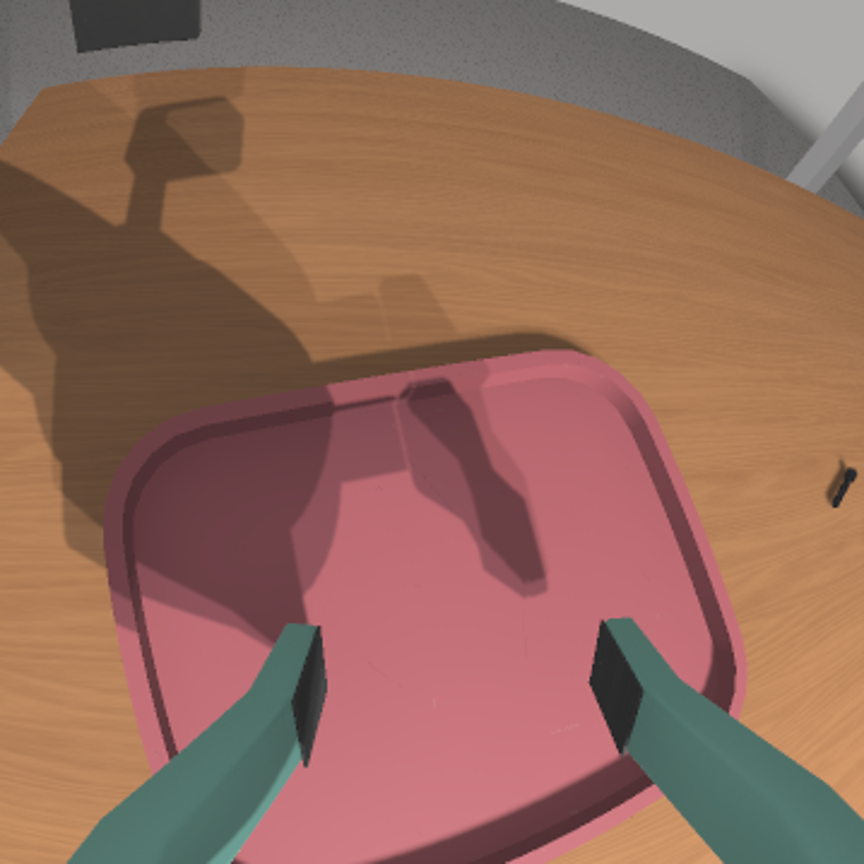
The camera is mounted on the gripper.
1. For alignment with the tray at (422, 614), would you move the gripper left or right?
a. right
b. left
b
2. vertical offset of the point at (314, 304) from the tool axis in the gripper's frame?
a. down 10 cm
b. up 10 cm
b
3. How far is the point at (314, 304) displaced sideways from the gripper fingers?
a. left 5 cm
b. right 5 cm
a
